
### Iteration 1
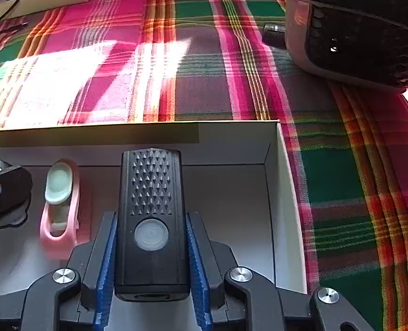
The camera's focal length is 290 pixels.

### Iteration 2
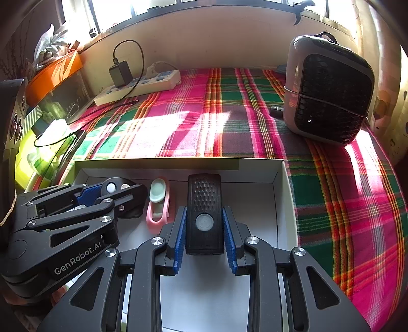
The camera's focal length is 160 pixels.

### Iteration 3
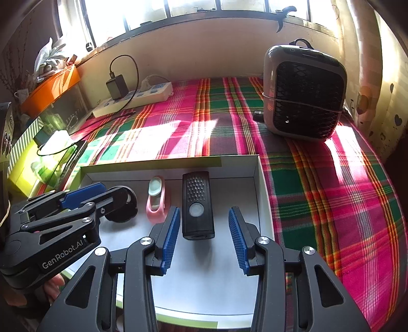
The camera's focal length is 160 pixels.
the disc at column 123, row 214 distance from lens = 151 mm.
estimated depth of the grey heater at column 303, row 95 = 144 mm.
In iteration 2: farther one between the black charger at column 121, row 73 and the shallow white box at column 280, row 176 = The black charger.
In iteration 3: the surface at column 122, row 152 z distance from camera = 239 mm.
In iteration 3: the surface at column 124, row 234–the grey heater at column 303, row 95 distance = 263 mm.
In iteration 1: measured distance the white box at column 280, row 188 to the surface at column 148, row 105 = 105 mm.
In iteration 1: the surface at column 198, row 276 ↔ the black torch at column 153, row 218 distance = 37 mm.
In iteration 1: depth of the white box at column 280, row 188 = 127 mm.
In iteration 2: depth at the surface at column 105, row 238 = 72 mm.
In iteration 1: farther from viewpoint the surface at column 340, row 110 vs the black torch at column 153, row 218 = The surface at column 340, row 110.
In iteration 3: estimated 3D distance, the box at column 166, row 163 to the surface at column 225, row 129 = 119 mm.
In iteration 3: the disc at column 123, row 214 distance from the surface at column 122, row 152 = 127 mm.
